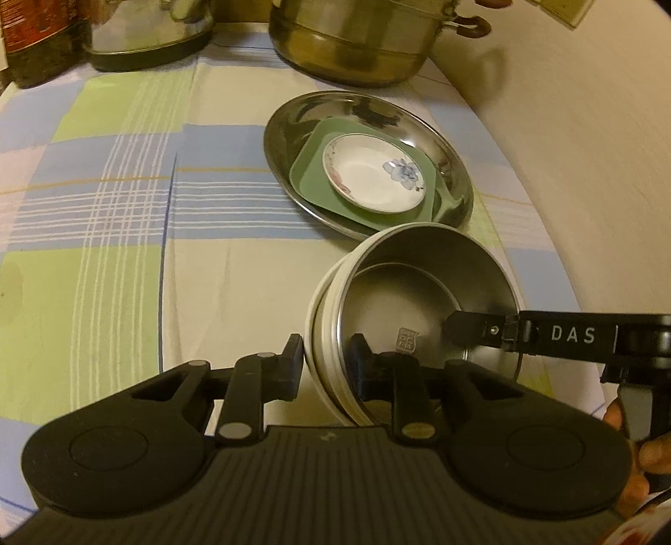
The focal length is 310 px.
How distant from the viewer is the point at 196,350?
0.644 feet

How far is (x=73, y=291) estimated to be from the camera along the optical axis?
18.6 centimetres

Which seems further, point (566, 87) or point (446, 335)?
point (566, 87)

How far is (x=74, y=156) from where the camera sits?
0.240m

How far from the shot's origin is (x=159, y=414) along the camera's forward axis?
0.060 m

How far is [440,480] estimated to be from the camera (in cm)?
4.4

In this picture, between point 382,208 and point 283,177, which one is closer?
point 283,177

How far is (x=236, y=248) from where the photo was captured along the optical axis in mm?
240

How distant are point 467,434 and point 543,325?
0.098 metres

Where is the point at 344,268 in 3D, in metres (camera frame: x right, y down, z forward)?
(0.008, 0.002, 0.143)

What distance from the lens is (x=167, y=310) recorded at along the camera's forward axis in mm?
204

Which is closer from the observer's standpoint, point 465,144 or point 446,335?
point 446,335

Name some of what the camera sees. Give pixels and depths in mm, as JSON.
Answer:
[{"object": "big steel pot", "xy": [352, 45], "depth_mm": 334}, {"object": "pale wall", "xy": [565, 146], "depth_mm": 323}, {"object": "small white flowered dish", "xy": [373, 176], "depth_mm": 307}, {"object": "green square plate", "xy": [312, 167], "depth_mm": 285}, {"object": "cream outer shell", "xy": [424, 289], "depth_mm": 187}, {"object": "large steel plate", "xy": [440, 142], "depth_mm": 323}]

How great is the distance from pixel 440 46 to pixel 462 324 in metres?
0.660

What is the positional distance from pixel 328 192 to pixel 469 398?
23.3 centimetres

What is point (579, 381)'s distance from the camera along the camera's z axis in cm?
26.0

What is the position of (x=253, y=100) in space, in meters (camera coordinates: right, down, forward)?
(-0.090, -0.199, 0.336)

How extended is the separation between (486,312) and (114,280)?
0.263 metres
